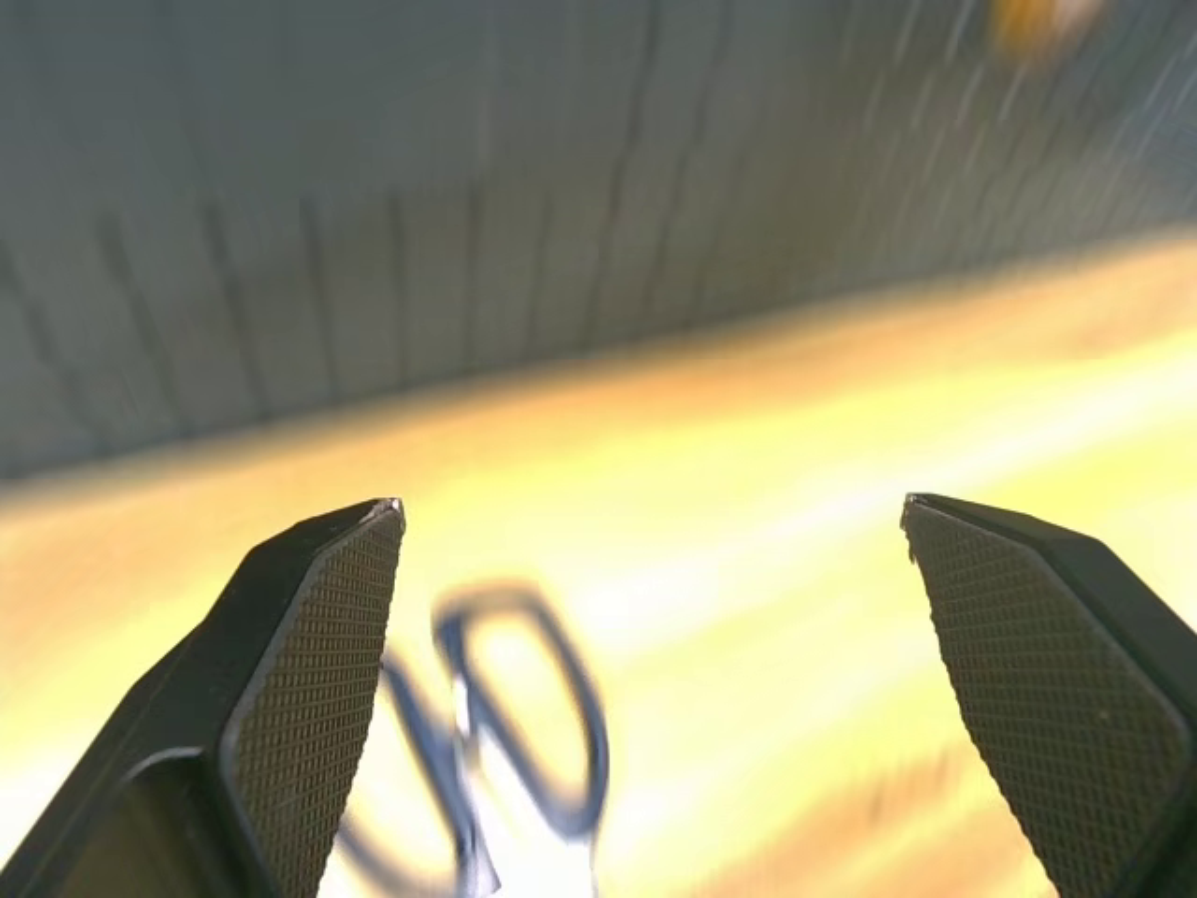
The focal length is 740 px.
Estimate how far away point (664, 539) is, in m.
0.257
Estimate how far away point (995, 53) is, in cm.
26.1
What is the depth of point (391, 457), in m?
0.260
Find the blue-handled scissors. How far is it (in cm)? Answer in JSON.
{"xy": [554, 869], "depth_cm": 19.0}
